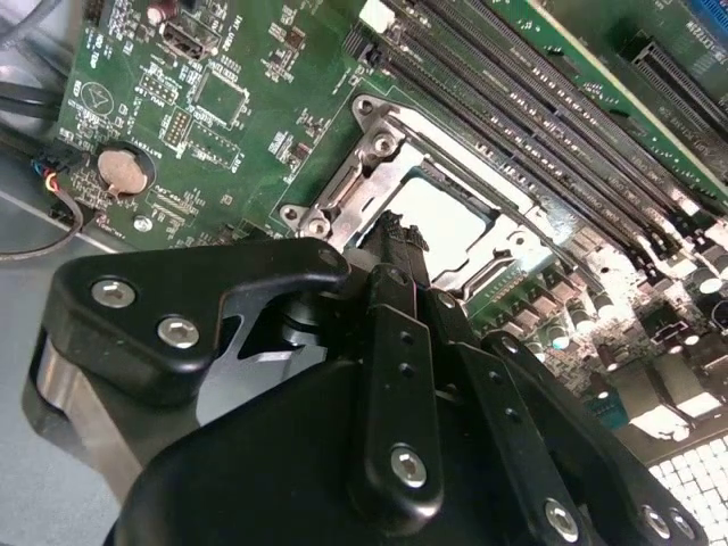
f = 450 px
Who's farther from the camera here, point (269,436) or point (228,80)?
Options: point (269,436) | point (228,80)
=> point (228,80)
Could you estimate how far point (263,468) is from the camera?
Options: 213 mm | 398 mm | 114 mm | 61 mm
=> 61 mm
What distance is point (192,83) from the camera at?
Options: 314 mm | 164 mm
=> 164 mm
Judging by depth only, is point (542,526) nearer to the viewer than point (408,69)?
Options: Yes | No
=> Yes
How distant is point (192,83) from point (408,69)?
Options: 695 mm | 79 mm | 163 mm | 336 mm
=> 79 mm
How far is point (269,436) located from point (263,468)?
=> 5 mm
